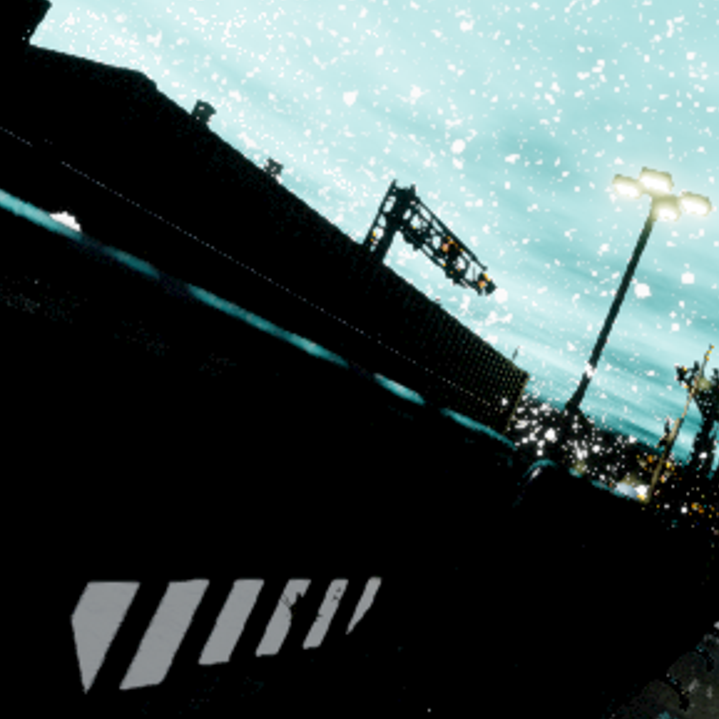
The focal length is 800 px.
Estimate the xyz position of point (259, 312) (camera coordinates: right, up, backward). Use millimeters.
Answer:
(-1178, 625, -9787)

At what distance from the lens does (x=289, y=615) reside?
9.03 m

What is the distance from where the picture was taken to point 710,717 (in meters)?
4.88

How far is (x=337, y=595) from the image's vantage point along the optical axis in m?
10.6

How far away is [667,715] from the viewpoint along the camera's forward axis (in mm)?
4484

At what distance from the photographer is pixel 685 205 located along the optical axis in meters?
18.8

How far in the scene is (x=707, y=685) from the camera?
5897 mm

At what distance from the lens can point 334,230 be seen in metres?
10.3

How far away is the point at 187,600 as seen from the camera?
8.16 metres

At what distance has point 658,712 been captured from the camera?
14.6 ft
